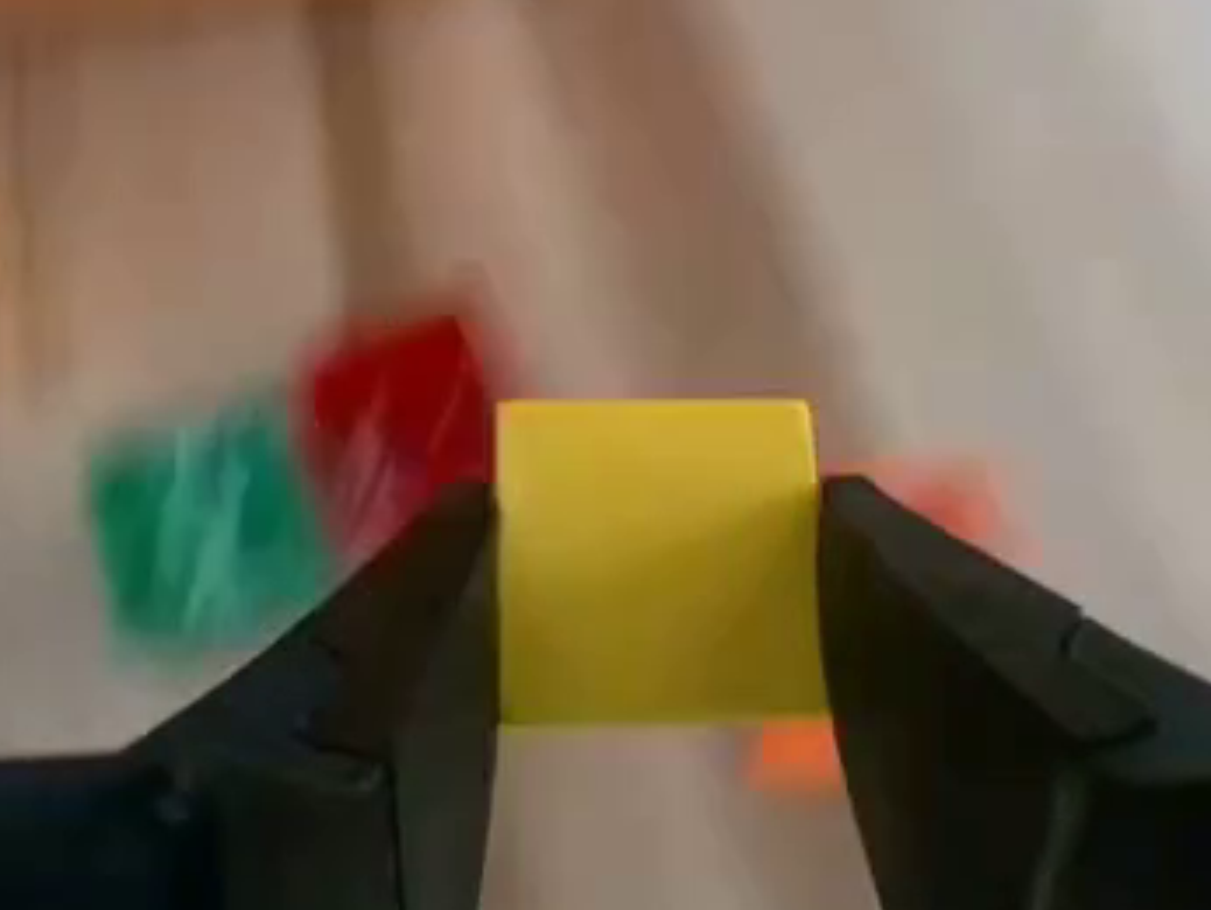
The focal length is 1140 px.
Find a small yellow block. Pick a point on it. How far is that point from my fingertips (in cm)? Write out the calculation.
Where the fingertips would meet: pixel (671, 525), depth: about 10.9 cm
Small yellow block: pixel (659, 491), depth: about 10.1 cm
Ahead = object depth - fingertip depth = 10.1 - 10.9 = -0.8 cm
Right of the fingertips: about -0.2 cm
Down from the fingertips: about -0.4 cm
Total distance = sqrt(ahead^2 + right^2 + down^2) = sqrt((-0.8)^2 + (-0.2)^2 + (-0.4)^2) = 0.9 cm
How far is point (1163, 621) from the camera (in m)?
0.187
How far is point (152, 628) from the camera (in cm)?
17.9
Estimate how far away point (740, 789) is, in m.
0.174
